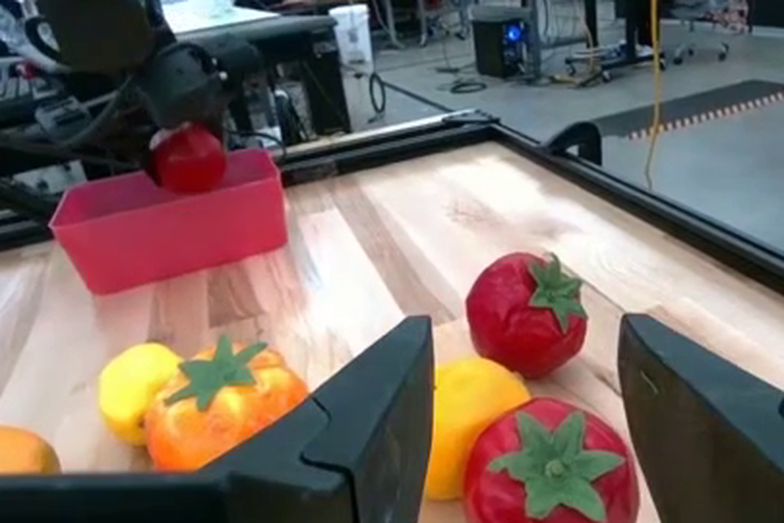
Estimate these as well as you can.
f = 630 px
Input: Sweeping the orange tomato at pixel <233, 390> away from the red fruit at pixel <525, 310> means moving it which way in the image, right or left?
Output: Left.
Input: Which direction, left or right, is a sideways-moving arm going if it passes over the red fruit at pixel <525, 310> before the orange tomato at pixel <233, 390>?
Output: Left.
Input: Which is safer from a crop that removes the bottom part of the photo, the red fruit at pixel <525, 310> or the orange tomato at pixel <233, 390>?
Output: The red fruit.
